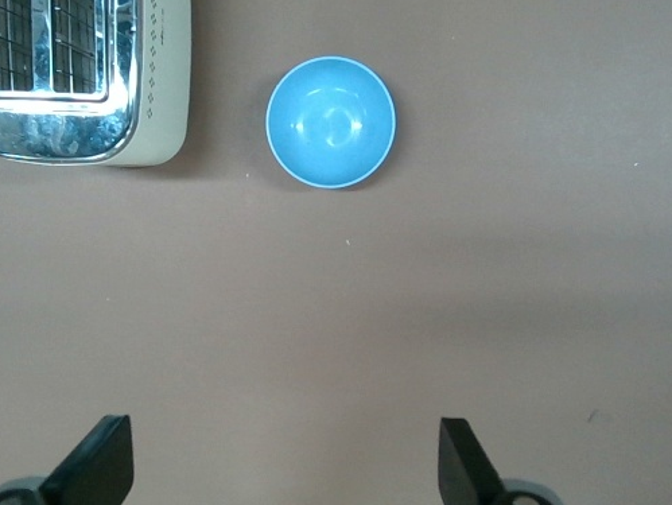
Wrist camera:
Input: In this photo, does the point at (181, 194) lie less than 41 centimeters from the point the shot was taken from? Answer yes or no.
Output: No.
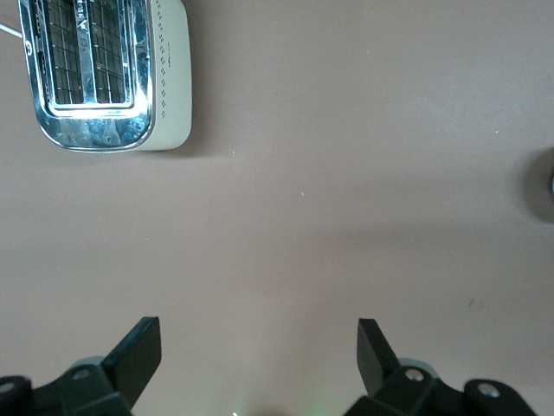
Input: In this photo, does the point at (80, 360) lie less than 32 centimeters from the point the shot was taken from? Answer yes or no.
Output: No.
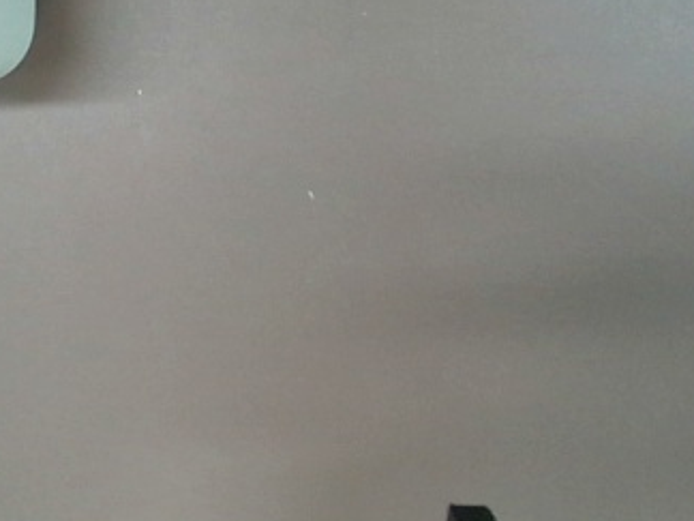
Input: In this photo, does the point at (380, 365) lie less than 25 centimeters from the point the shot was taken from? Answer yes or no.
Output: No.
